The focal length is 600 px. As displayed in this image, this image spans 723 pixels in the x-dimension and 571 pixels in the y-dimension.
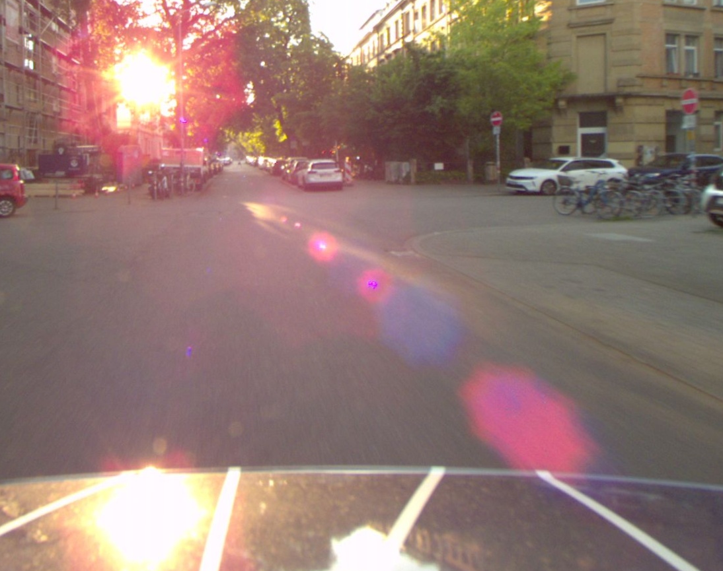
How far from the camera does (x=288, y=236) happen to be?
12381 millimetres

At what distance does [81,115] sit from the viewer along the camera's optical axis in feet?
130

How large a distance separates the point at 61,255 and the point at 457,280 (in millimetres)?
6498

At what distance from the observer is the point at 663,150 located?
30.6m

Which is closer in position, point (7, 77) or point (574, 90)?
point (7, 77)

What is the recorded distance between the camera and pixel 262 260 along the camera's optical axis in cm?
978

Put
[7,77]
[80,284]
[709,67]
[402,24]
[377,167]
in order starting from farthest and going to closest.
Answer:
[402,24] > [377,167] > [709,67] > [7,77] > [80,284]

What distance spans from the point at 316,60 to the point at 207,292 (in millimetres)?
38866

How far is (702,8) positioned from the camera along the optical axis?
99.9 ft

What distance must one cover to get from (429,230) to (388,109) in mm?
16621

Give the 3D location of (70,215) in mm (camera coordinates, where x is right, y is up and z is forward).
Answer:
(-8615, 1905, 16422)

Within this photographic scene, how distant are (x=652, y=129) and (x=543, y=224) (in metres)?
17.9

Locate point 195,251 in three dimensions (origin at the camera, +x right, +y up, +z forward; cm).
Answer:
(-296, 55, 1036)

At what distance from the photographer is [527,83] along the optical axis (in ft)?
87.9

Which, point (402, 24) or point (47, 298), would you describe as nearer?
point (47, 298)

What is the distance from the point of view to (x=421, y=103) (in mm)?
28854

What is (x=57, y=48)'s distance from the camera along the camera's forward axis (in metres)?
30.4

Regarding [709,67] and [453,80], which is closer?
[453,80]

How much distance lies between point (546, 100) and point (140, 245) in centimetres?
2544

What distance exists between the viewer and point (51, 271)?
8.40 metres

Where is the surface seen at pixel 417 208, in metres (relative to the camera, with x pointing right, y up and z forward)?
(1.46, 2.28, 18.23)

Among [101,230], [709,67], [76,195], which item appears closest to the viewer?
[101,230]

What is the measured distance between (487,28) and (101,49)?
20734mm
